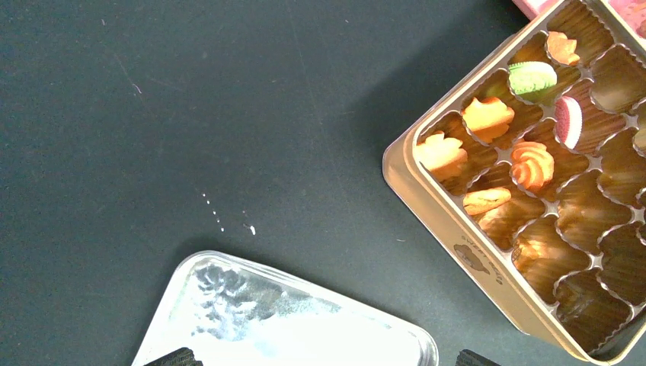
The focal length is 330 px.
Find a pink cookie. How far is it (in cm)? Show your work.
Location: (568, 113)
Opposite edges: (567, 96), (571, 148)
Apparent size = √((571 - 567)² + (148 - 96)²) = 52 px
Physical size ≈ 3.6 cm
Depth = focal length · physical size / apparent size = 330 · 3.6 / 52 = 22.8 cm
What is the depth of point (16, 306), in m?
0.202
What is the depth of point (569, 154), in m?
0.211
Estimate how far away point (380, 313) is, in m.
0.228
